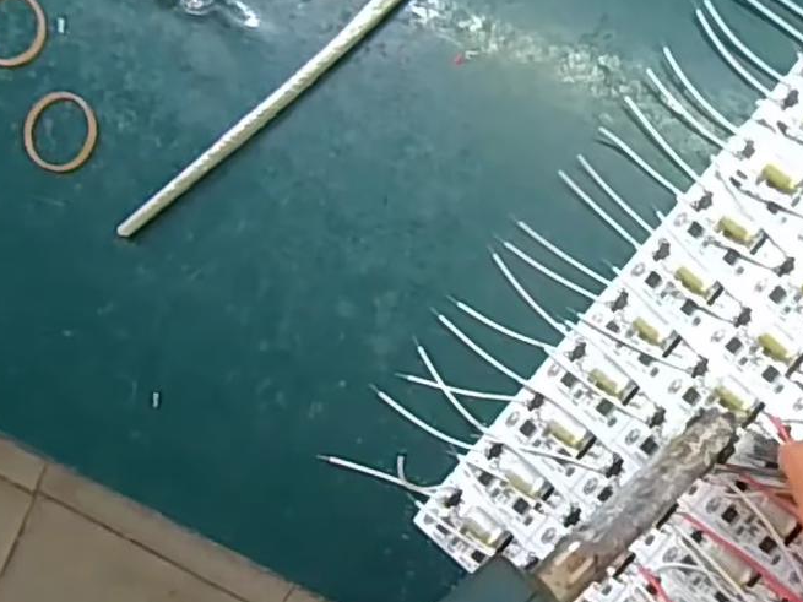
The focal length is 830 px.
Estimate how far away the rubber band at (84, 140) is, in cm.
31.3
